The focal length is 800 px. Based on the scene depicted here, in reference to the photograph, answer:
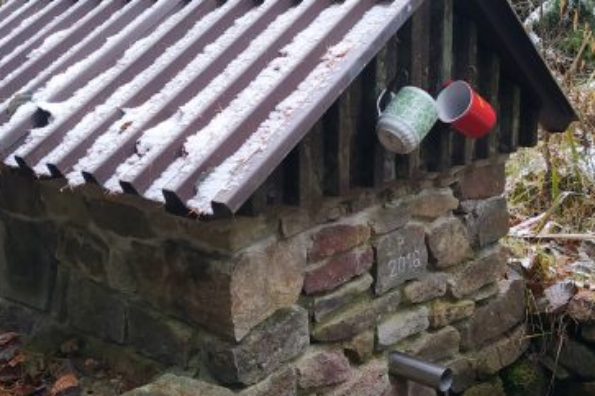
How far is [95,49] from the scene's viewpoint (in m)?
3.15

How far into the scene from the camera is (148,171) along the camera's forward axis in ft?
7.62

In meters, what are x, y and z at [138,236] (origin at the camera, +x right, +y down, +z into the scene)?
(-0.57, 0.14, 2.93)

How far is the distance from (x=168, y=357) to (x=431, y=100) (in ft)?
4.33

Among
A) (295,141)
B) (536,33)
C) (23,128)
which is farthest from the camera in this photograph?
(536,33)

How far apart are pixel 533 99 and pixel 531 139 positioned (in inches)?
8.7

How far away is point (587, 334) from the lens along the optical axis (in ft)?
12.5

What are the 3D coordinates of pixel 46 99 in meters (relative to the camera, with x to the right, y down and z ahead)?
(-0.89, -0.35, 2.92)

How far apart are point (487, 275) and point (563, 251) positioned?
97 cm

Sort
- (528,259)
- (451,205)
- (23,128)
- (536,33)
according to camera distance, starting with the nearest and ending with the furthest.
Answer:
(23,128) < (451,205) < (528,259) < (536,33)

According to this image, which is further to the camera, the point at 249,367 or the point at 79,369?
the point at 79,369

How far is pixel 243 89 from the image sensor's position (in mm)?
2560

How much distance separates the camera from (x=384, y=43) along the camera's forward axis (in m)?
2.54

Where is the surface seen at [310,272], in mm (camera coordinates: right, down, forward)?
(47, 265, 2822)

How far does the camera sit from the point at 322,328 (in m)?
2.90

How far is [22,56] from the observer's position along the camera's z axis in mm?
3368

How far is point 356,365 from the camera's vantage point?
3.10 meters

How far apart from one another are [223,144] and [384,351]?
4.36 ft

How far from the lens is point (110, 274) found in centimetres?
310

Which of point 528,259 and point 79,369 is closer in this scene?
point 79,369

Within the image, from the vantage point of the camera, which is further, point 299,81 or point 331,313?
point 331,313

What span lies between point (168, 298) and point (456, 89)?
1.28 m

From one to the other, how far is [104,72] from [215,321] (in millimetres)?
1007
